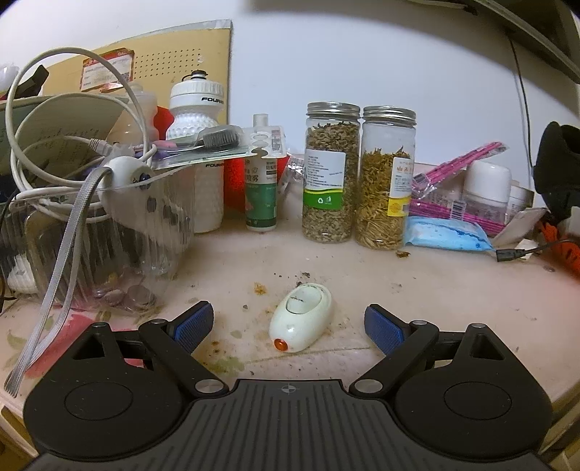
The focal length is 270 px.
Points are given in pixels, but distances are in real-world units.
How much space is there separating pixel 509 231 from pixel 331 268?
0.236m

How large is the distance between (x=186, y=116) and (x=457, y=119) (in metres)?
0.463

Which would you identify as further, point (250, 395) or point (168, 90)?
point (168, 90)

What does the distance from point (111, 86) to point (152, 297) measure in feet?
1.271

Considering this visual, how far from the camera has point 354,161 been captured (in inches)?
10.33

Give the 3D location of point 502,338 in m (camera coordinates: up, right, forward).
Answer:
(-0.063, 0.142, 0.129)

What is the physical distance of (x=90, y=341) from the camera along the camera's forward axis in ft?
0.242

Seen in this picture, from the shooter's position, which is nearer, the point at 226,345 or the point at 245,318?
the point at 226,345

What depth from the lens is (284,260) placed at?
0.243 m

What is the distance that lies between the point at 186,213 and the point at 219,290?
7.9cm

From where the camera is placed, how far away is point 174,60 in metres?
0.329

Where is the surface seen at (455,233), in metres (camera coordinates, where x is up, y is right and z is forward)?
(0.012, 0.194, 0.270)

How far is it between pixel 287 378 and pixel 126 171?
0.133 m

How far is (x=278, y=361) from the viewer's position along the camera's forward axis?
129 mm

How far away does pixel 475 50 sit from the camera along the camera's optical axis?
0.342 metres

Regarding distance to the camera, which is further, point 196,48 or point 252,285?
point 196,48

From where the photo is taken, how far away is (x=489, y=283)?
0.197 meters

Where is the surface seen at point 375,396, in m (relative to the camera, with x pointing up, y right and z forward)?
(-0.038, 0.022, 0.058)

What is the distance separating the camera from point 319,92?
386mm

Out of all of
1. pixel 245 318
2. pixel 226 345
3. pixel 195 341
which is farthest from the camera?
pixel 245 318

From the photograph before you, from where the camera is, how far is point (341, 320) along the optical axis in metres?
0.163

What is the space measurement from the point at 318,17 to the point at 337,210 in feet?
1.161

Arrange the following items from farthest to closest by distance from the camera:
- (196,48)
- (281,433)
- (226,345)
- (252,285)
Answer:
(196,48) > (252,285) > (226,345) > (281,433)
